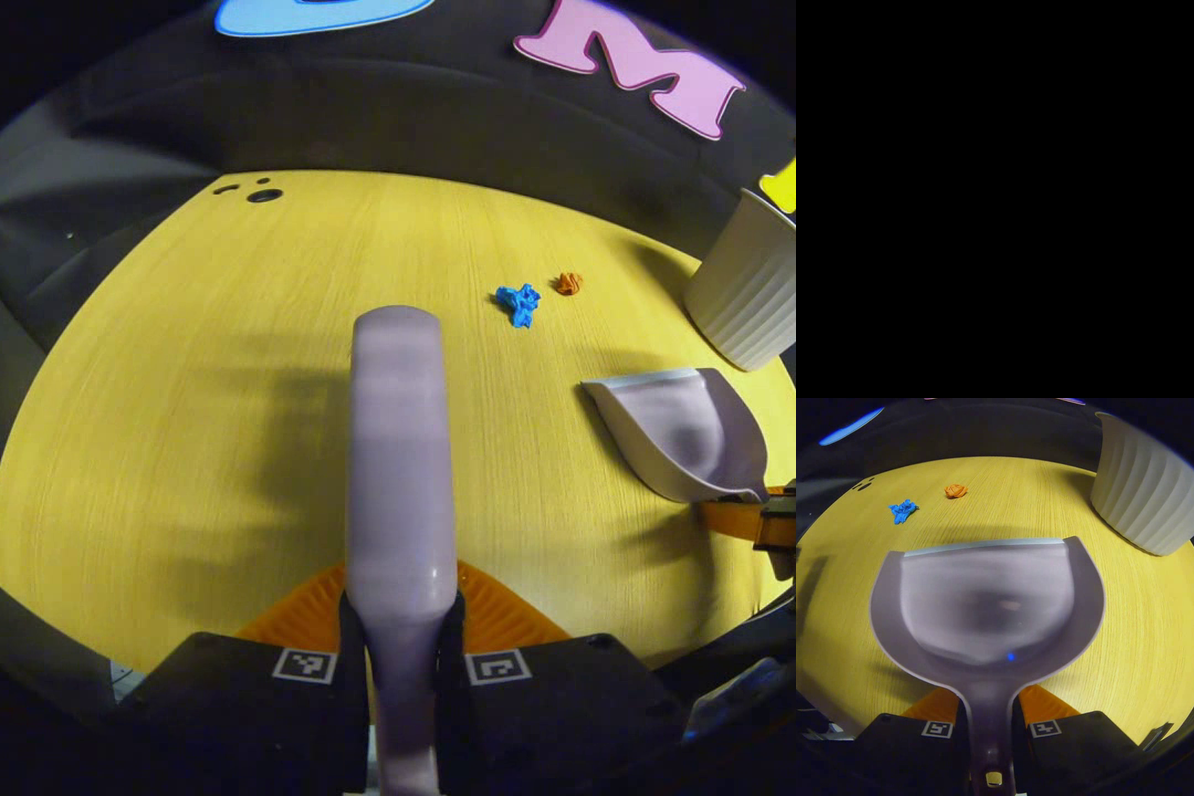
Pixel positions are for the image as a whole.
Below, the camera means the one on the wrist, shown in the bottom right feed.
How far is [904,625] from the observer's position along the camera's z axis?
5.96 inches

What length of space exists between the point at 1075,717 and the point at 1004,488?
0.334 metres

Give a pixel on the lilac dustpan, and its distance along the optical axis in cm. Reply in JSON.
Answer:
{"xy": [988, 602], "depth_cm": 16.2}

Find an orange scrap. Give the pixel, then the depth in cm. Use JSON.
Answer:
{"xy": [955, 491], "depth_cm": 22.4}

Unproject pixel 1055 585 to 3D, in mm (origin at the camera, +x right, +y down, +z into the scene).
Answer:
(58, -13, 163)

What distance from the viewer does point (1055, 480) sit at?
10.37 inches

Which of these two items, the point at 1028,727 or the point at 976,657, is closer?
the point at 1028,727

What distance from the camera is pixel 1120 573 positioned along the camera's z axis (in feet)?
0.558

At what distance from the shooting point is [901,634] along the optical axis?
0.141 meters

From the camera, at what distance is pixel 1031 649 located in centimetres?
14.4

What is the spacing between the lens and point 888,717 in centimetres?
5.7

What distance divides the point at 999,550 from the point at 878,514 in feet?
0.848

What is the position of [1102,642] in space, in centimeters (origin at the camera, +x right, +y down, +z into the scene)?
(10.1, 4.8, 13.9)

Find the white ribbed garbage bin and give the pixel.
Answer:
(1151, 503)

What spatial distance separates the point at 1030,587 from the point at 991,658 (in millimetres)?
82

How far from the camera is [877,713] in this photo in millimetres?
117

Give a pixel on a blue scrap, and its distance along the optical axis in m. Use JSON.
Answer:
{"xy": [903, 510], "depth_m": 0.214}

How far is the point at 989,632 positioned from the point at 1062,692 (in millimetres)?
90

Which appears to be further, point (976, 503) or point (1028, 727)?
point (976, 503)

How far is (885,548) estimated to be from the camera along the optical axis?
202mm

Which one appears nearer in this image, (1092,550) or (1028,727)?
(1028,727)
